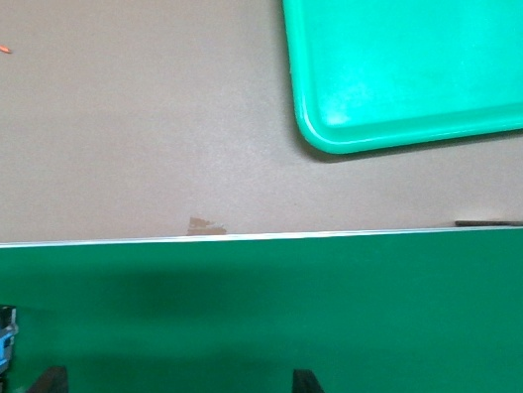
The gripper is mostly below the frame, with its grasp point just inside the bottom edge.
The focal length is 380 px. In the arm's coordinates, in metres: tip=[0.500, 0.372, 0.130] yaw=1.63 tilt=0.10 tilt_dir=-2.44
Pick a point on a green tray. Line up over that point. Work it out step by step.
Green tray: pixel (389, 73)
Spot straight below the gripper: (196, 335)
Offset right in the picture ≈ 0.141 m
Offset up in the picture ≈ 0.177 m
Picture right, in the arm's axes = (cos(yaw), sin(yaw)) = (cos(1.63), sin(1.63)) = (-0.059, 0.998)
Picture up, in the arm's axes = (-sin(yaw), cos(yaw)) = (-0.998, -0.059)
Move = offset right × picture right + offset up × picture up = 0.141 × (-0.059, 0.998) + 0.177 × (-0.998, -0.059) = (-0.185, 0.130) m
Target = tip + move = (0.500, 0.372) + (-0.185, 0.130) = (0.315, 0.502) m
Length of the move = √((-0.185)² + 0.130²) = 0.226 m
Lined up before the move (within 0.02 m)? 0.226 ≥ 0.02, so no
